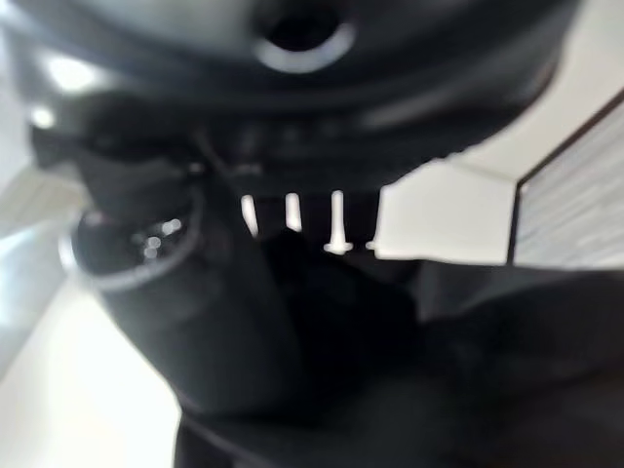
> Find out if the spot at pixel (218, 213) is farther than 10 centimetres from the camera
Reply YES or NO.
NO
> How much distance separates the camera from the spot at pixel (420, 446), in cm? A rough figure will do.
7 centimetres
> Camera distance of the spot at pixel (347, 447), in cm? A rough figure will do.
8 centimetres
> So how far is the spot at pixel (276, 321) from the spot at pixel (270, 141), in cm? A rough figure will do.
5 centimetres
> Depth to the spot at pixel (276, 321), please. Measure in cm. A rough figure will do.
8 centimetres
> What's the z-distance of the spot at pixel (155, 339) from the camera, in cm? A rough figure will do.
7 centimetres
